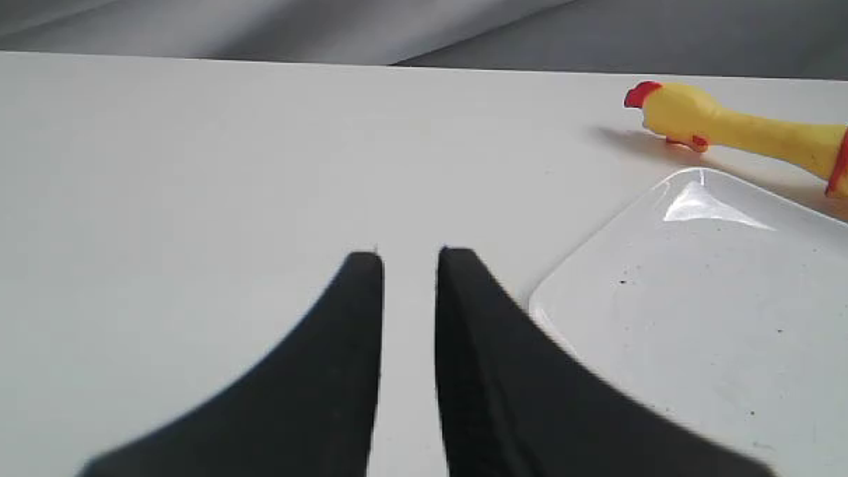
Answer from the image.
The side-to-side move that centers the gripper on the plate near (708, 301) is 17.0 centimetres right.
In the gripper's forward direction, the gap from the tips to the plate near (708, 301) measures 23.6 centimetres.
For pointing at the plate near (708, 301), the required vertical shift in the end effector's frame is down.
